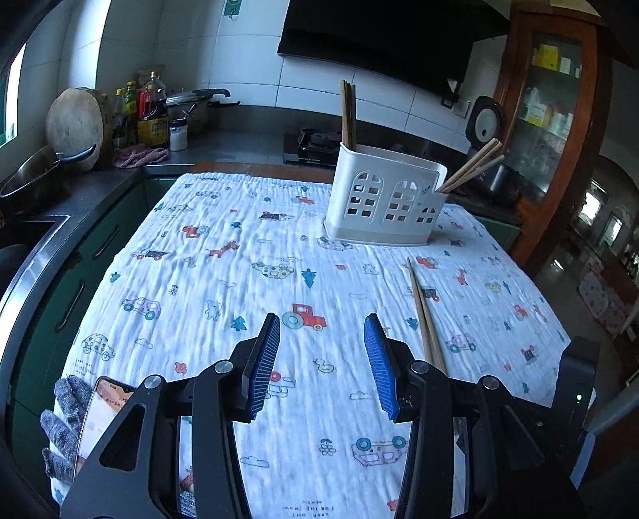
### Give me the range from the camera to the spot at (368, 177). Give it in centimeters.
Its depth is about 32.3 cm.

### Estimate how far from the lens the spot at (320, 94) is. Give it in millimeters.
It's roughly 949 mm from the lens.

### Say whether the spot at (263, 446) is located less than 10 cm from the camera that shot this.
No.

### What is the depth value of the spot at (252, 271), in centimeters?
I'd estimate 29.5 cm.

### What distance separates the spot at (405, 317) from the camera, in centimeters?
That's 28.1 cm.

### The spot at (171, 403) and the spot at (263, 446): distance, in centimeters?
approx 12.8 cm

